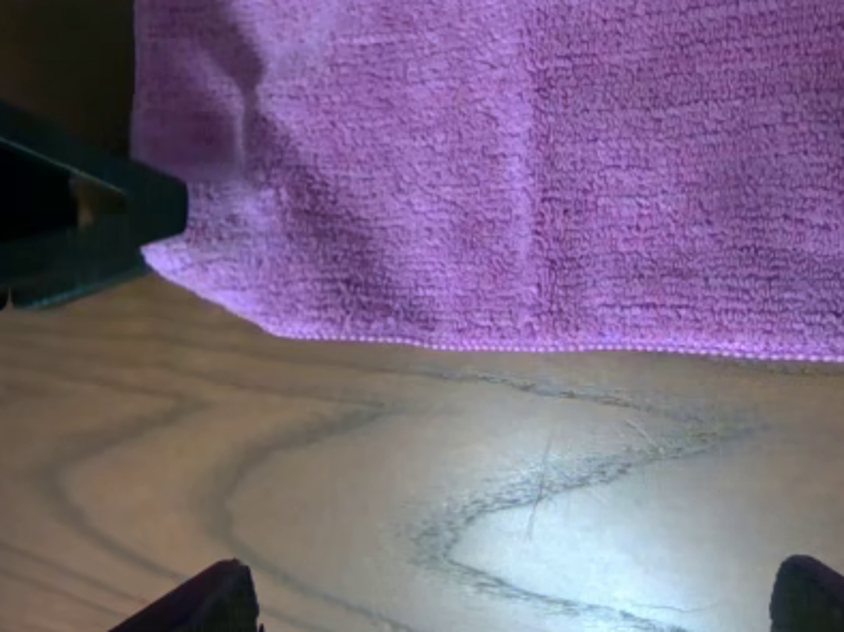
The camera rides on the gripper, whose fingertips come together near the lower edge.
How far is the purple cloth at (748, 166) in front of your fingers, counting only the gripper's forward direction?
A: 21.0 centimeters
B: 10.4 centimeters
B: 10.4 centimeters
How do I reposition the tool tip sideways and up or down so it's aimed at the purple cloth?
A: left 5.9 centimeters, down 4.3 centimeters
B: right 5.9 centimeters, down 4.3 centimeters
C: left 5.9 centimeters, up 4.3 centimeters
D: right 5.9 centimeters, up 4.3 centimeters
D: right 5.9 centimeters, up 4.3 centimeters
